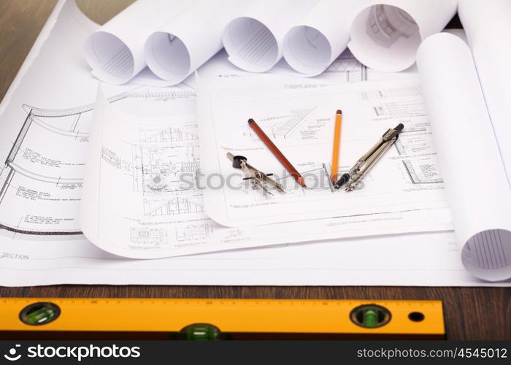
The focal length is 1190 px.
I'd like the distance from the camera to the orange pencil seen at (336,147).
(1) 1.62 m (2) 1.00 m
(1) 1.62 m

I'd like the distance from the camera to the red pencil seen at (277,152).
(1) 3.01 m (2) 5.62 m (3) 1.61 m (4) 0.86 m
(3) 1.61 m

I'd like the distance from the camera to the drafting compass seen at (369,160).
(1) 3.47 m (2) 1.59 m (3) 0.73 m
(2) 1.59 m

I'd like the distance from the camera to the spot at (464,78).
(1) 1.03 m (2) 1.63 m (3) 2.60 m
(2) 1.63 m

